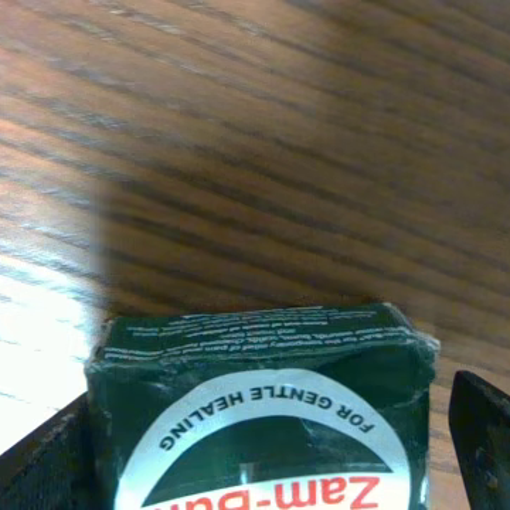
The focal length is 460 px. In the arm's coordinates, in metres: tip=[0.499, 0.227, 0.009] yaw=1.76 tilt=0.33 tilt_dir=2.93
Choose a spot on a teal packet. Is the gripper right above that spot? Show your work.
Teal packet: at (259, 405)
Going straight down, the gripper lands at: (265, 421)
Error right in the image ≈ -0.003 m
Error up in the image ≈ 0.011 m
Image right, in the arm's axes = (cos(yaw), sin(yaw)) = (cos(1.76), sin(1.76)) = (-0.188, 0.982)
Image up, in the arm's axes = (-sin(yaw), cos(yaw)) = (-0.982, -0.188)
Move = error right * image right + error up * image up = -0.003 * (-0.188, 0.982) + 0.011 * (-0.982, -0.188) = (-0.010, -0.005) m
New position = tip + move = (0.499, 0.227) + (-0.010, -0.005) = (0.489, 0.222) m
Distance to move = sqrt((-0.010)^2 + (-0.005)^2) = 0.011 m
Lined up (within 0.02 m)? 0.011 < 0.02, so yes
